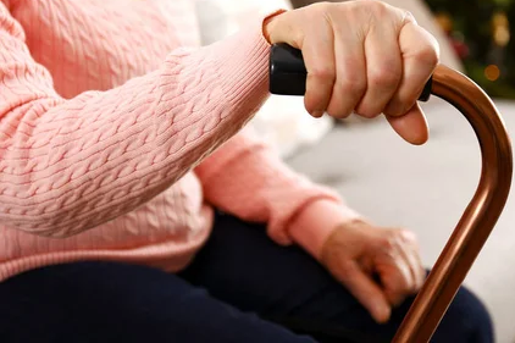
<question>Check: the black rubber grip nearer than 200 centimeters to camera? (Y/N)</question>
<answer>Y</answer>
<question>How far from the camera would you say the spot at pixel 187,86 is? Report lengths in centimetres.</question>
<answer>Maybe 101.4 centimeters.</answer>
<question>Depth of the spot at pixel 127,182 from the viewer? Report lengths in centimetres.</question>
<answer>102.5 centimeters.</answer>
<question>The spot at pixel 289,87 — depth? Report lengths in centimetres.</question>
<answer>The depth is 93.3 centimeters.</answer>
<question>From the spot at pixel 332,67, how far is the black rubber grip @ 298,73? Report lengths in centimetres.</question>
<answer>Somewhere around 2.6 centimeters.</answer>
